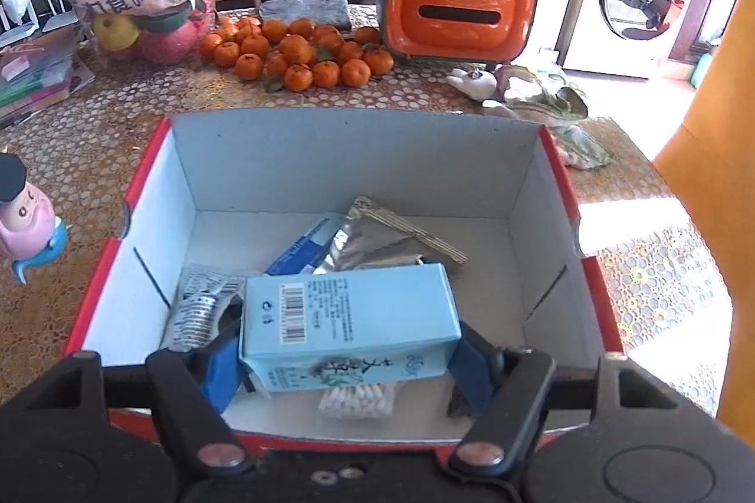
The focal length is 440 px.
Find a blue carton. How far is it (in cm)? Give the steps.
Location: (348, 319)
Opposite edges: (241, 335), (458, 319)
Span in pixels = √((458 - 241)² + (335 - 319)²) = 218 px
Real span ≈ 6.3 cm
Depth = focal length · real span / span in pixels = 440 · 6.3 / 218 = 12.7 cm
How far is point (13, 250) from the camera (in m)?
0.142
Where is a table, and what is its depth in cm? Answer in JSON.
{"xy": [115, 101], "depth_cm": 49.9}
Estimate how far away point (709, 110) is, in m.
0.451
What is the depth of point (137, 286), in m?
0.256
